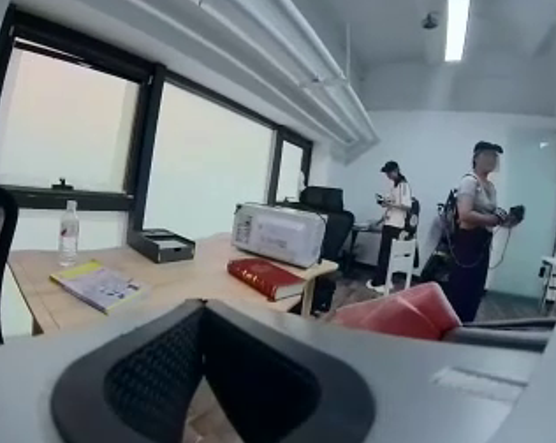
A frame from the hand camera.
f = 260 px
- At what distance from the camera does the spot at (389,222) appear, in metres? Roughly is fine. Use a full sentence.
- Relative to the camera, the spot at (389,222) sits at a depth of 3.43 metres.
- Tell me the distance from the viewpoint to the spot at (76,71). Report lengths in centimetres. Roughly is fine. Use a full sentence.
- The spot at (76,71) appears at a camera distance of 96 centimetres.
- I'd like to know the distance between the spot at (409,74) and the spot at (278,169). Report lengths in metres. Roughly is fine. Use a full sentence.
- The actual distance between the spot at (409,74) and the spot at (278,169) is close to 2.92 metres.
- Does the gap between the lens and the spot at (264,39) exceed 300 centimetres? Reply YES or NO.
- NO
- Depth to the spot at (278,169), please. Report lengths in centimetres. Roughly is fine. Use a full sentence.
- The camera is separated from the spot at (278,169) by 292 centimetres.
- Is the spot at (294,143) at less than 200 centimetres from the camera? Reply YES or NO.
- NO
